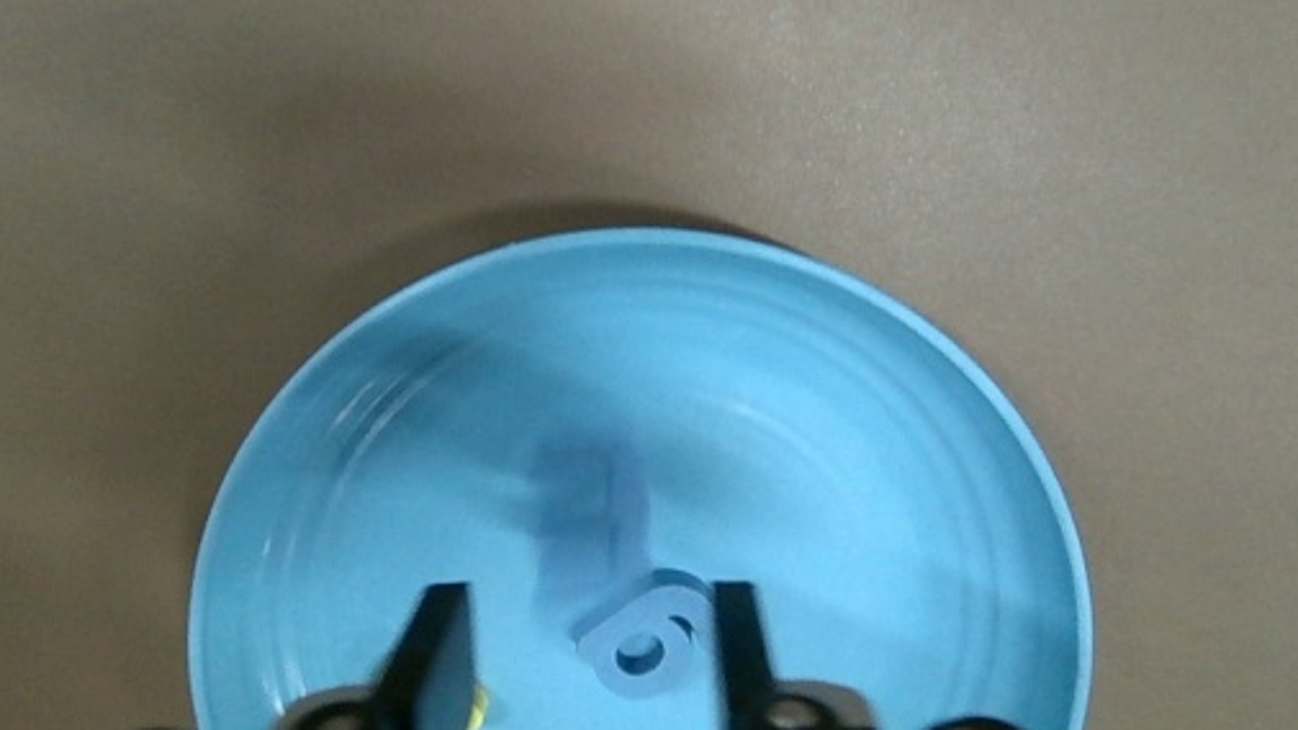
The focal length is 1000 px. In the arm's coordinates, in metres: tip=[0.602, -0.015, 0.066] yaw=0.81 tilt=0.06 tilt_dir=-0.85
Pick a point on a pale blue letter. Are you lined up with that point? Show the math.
Pale blue letter: at (638, 633)
Spot straight below the gripper: (607, 480)
Error right in the picture ~ 0.007 m
Error up in the picture ~ -0.038 m
Picture right, in the arm's axes = (cos(yaw), sin(yaw)) = (cos(0.81), sin(0.81)) = (0.689, 0.724)
Picture up, in the arm's axes = (-sin(yaw), cos(yaw)) = (-0.724, 0.689)
Move = error right * picture right + error up * picture up = 0.007 * (0.689, 0.724) + (-0.038) * (-0.724, 0.689) = (0.032, -0.021) m
Target = tip + move = (0.602, -0.015) + (0.032, -0.021) = (0.634, -0.036) m
Length of the move = sqrt(0.032**2 + (-0.021)**2) = 0.038 m
Lined up (within 0.02 m)? 0.038 >= 0.02, so no
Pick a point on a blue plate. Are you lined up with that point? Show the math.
Blue plate: at (857, 394)
Spot straight below the gripper: (607, 480)
Error right in the picture ~ 0.056 m
Error up in the picture ~ 0.021 m
Picture right, in the arm's axes = (cos(yaw), sin(yaw)) = (cos(0.81), sin(0.81)) = (0.689, 0.724)
Picture up, in the arm's axes = (-sin(yaw), cos(yaw)) = (-0.724, 0.689)
Move = error right * picture right + error up * picture up = 0.056 * (0.689, 0.724) + 0.021 * (-0.724, 0.689) = (0.023, 0.055) m
Target = tip + move = (0.602, -0.015) + (0.023, 0.055) = (0.625, 0.040) m
Length of the move = sqrt(0.023**2 + 0.055**2) = 0.060 m
Lined up (within 0.02 m)? 0.060 >= 0.02, so no
